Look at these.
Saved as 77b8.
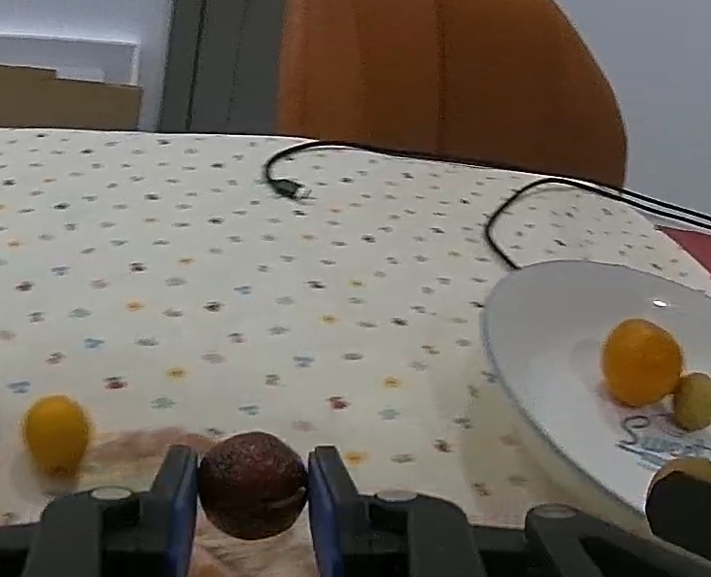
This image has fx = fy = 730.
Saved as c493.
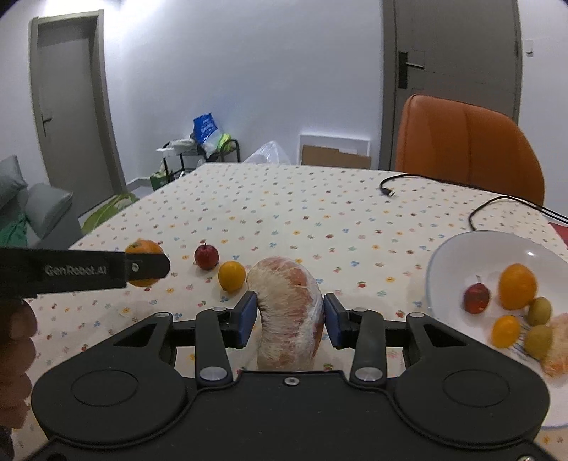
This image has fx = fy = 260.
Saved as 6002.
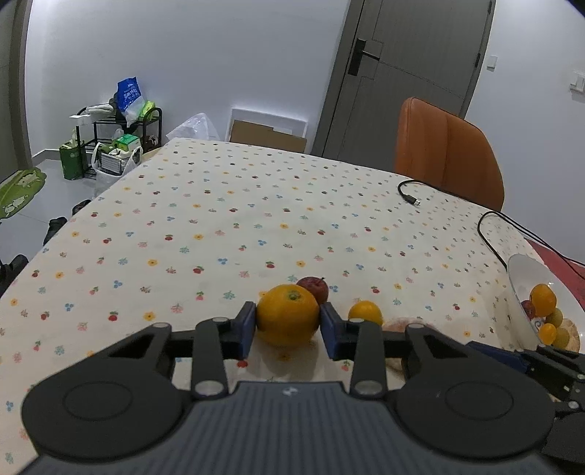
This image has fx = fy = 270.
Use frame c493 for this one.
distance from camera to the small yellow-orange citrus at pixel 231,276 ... 21.8cm
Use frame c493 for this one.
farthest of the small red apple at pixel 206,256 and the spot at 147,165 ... the spot at 147,165
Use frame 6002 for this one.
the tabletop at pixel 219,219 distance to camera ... 25.1cm
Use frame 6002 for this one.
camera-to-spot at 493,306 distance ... 22.6cm
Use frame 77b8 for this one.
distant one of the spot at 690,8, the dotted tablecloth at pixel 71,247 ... the spot at 690,8
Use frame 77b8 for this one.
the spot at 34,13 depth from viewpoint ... 146.7cm
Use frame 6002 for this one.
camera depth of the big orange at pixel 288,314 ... 13.5cm
